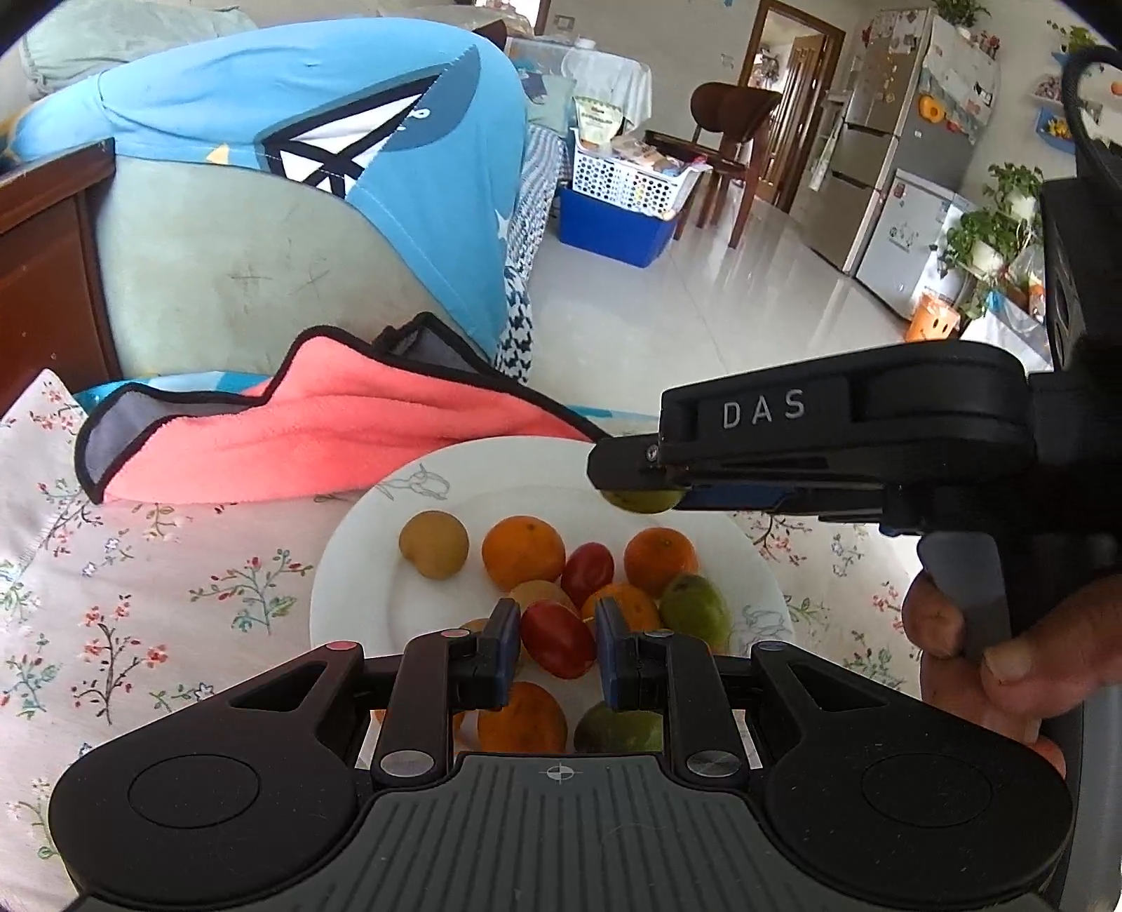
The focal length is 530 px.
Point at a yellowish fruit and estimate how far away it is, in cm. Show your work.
Position in the image: (433, 544)
Edge pixels: (411, 518), (461, 569)
Apparent span = sqrt((461 - 411)^2 + (569 - 518)^2) = 71 px
Physical span: about 2.9 cm
Depth = focal length * physical span / apparent span = 530 * 2.9 / 71 = 21.6 cm
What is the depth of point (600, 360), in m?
1.074
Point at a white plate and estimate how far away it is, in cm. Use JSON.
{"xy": [351, 562], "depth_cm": 20.1}
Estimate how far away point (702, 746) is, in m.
0.064
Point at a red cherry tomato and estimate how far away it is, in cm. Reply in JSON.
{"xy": [587, 572], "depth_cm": 21.2}
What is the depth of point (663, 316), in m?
1.322
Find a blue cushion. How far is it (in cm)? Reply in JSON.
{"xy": [316, 141], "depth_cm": 22.4}
